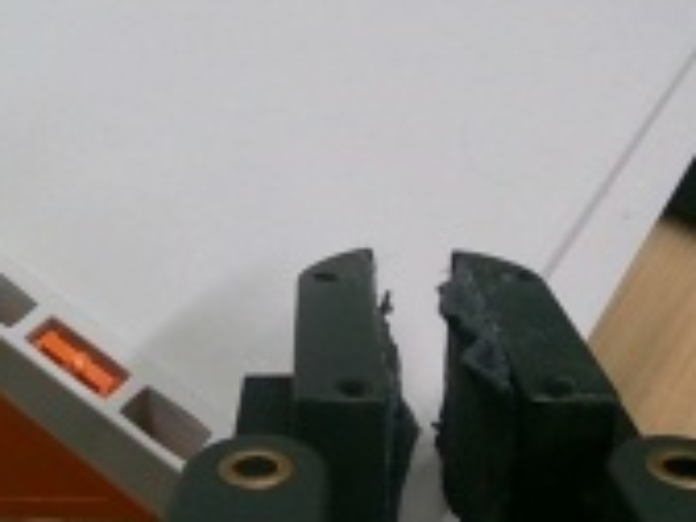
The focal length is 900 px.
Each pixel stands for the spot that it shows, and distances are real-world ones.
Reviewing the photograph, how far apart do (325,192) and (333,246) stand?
0.056 feet

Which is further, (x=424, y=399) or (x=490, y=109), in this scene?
(x=490, y=109)

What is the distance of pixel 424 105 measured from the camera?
155 mm

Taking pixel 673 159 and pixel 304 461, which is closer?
pixel 304 461

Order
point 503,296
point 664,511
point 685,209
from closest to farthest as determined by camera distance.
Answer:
point 664,511, point 503,296, point 685,209

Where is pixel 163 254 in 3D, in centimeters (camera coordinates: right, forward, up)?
(-2.5, 12.1, 0.1)

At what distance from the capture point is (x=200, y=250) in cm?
11.6

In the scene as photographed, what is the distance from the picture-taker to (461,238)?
12.8 centimetres

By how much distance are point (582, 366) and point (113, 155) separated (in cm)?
7.8

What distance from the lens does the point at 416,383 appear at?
10.2 centimetres

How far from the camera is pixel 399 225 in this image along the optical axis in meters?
0.13

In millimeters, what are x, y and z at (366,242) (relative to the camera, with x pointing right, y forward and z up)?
(2, 121, 2)

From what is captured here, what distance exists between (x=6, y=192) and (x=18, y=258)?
0.01 meters

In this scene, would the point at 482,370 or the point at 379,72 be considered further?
the point at 379,72

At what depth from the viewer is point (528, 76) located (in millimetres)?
168

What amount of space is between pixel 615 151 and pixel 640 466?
96 millimetres

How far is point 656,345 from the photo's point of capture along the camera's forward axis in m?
0.37

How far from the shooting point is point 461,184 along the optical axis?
145 millimetres

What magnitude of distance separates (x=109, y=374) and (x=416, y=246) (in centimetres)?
4.5

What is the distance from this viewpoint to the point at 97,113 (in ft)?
0.44

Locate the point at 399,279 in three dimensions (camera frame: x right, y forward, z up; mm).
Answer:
(7, 117, -3)

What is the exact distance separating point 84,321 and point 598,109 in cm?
10.3

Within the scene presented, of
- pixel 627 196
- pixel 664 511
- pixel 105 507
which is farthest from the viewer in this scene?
pixel 627 196
